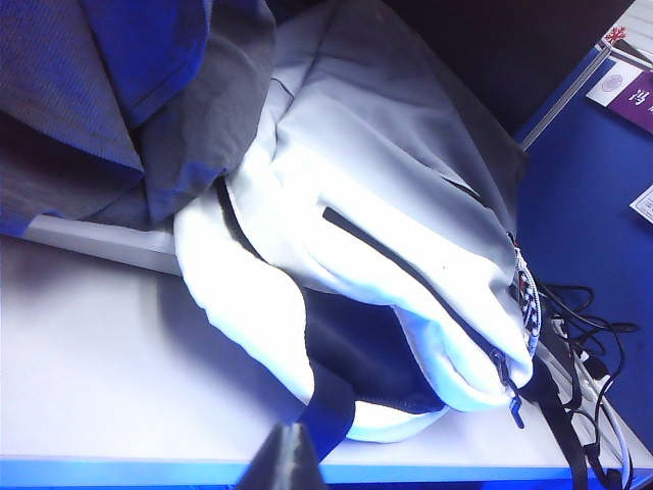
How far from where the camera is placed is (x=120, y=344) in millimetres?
283

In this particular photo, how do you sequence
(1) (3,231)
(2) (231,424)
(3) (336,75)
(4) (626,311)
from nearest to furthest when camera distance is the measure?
(1) (3,231) → (2) (231,424) → (3) (336,75) → (4) (626,311)

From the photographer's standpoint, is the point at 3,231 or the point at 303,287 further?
the point at 303,287

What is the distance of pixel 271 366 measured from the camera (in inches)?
10.62

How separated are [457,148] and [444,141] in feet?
0.067

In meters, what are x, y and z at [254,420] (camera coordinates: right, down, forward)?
(-0.051, 0.111, 0.297)

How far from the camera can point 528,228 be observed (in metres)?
0.960

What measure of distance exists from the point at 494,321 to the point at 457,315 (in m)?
0.040

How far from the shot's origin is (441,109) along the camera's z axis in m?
0.460

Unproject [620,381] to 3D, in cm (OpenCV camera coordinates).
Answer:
(46.2, 21.9, 75.3)

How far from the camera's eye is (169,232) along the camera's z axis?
0.298 metres

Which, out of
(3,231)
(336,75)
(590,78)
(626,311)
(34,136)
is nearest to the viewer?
(3,231)

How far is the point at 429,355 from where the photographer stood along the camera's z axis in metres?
0.320

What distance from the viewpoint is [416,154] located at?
43.5cm

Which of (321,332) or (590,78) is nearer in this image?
(321,332)

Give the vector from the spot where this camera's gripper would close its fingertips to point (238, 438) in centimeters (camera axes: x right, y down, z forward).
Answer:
(-4.9, 7.8, 18.5)

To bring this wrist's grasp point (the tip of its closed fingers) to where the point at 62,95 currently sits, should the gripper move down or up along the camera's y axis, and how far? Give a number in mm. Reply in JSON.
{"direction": "up", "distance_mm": 111}

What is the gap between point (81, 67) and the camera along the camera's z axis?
0.227 metres

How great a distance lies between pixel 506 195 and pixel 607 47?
0.632 meters

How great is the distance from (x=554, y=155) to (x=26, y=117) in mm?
953

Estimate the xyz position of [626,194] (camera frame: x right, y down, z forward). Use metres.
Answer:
(0.516, -0.092, 0.823)

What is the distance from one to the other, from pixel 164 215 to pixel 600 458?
0.582 metres

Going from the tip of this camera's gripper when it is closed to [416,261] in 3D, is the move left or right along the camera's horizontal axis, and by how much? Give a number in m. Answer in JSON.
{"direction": "right", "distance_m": 0.068}

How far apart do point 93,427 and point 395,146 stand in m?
0.319

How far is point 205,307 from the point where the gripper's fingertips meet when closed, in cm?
17.4

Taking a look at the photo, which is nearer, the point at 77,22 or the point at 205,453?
the point at 77,22

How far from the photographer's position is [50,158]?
0.814 feet
